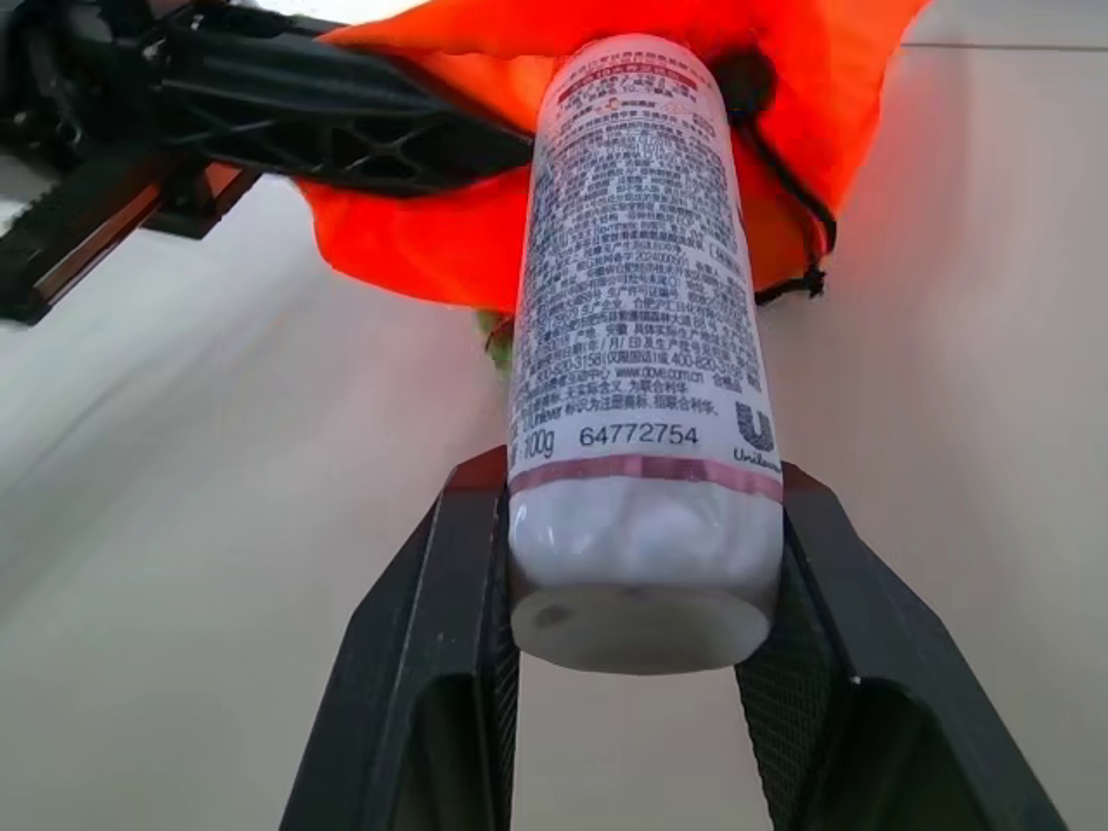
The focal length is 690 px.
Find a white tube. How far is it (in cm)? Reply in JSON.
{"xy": [641, 329], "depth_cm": 7.3}
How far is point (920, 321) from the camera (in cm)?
16.7
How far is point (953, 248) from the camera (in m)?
0.177
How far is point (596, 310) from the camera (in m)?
0.076
